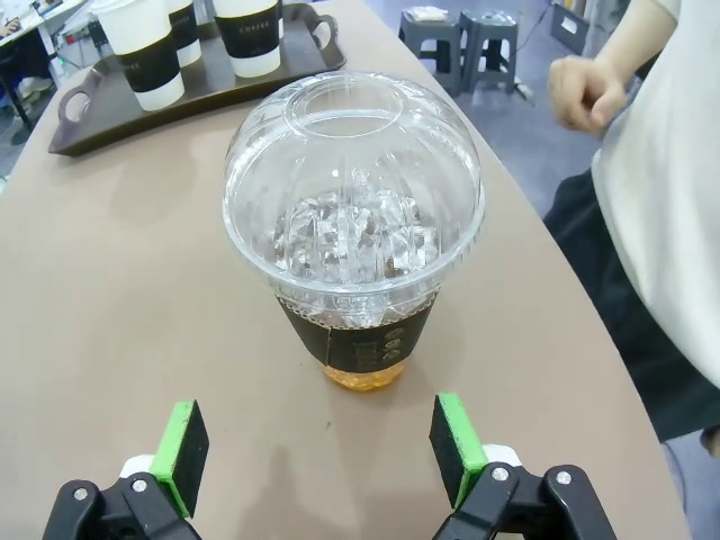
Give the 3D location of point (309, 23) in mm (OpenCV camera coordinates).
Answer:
(-78, -400, 542)

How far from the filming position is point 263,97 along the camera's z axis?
430mm

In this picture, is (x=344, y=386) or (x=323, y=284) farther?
(x=344, y=386)

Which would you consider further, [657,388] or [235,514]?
[657,388]

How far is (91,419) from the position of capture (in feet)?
0.762

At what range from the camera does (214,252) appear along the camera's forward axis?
1.012 ft

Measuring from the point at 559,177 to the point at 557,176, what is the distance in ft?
0.038

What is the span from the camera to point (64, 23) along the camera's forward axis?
5.334 feet

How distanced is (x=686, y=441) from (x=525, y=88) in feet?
6.164

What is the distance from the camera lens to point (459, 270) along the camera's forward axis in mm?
290

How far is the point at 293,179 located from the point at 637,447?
26.1 cm

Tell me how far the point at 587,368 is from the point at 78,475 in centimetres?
35.6

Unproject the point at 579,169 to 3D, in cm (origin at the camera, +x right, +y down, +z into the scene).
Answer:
(99.7, -50.9, 162.0)

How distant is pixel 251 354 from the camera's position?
259 millimetres

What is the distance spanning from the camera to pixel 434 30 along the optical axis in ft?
5.510

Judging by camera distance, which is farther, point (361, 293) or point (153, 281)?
point (153, 281)

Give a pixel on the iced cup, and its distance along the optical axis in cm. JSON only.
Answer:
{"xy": [354, 242], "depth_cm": 11.2}

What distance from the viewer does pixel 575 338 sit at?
10.05 inches
